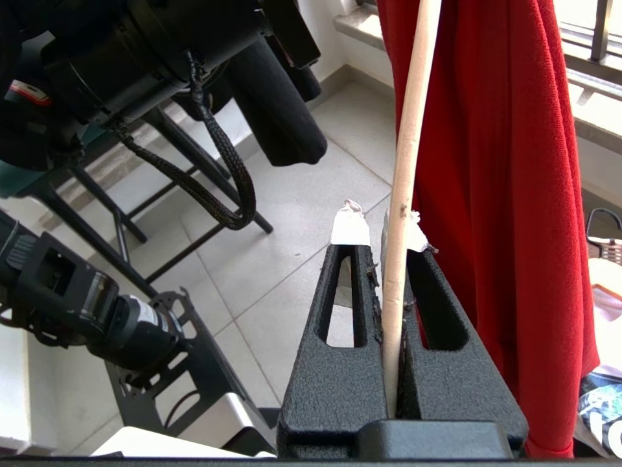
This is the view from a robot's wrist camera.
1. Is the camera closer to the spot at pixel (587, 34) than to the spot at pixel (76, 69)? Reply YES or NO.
NO
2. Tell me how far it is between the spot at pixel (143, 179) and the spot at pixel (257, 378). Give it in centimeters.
88.7 centimetres
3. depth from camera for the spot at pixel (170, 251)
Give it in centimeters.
161.9 centimetres
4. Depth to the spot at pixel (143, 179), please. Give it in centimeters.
159.2 centimetres
